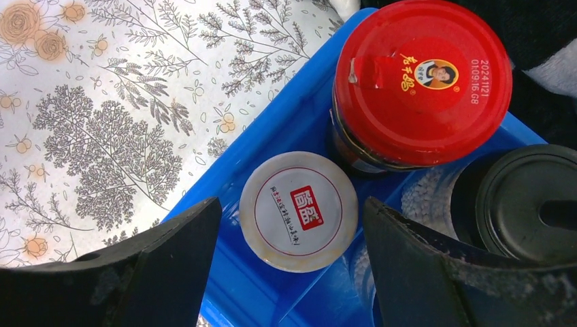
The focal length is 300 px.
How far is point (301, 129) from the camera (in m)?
0.242
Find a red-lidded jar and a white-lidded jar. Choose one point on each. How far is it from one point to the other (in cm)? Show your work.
Red-lidded jar: pixel (422, 82), depth ≈ 10.8 cm
White-lidded jar: pixel (299, 211), depth ≈ 14.8 cm
Offset in the image plane ≈ 7.0 cm
Depth offset = 14.8 - 10.8 = 4.0 cm
Total distance = √(offset in the image plane² + depth offset²) = √(7.0² + 4.0²) = 8.1 cm
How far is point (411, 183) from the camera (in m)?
0.208
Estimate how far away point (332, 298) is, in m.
0.237
